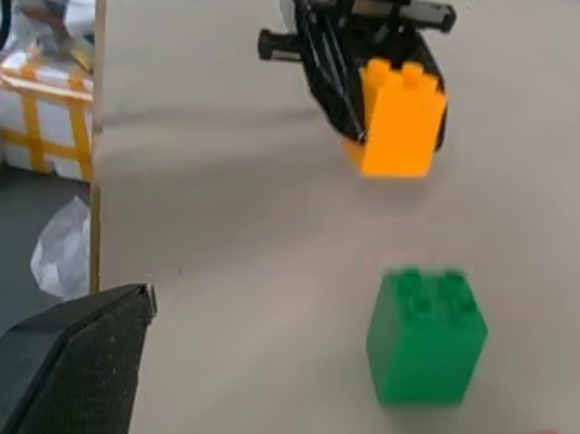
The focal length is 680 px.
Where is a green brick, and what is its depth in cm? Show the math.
Location: (426, 333)
Edges: (426, 273), (426, 402)
Span in the image = 402 - 273 = 129 px
Actual span ≈ 4.6 cm
Distance from the camera = focal length × actual span / span in the image = 680 × 4.6 / 129 = 24.2 cm
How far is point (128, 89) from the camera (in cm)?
40.6
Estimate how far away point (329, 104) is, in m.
0.32
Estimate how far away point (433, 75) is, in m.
0.33
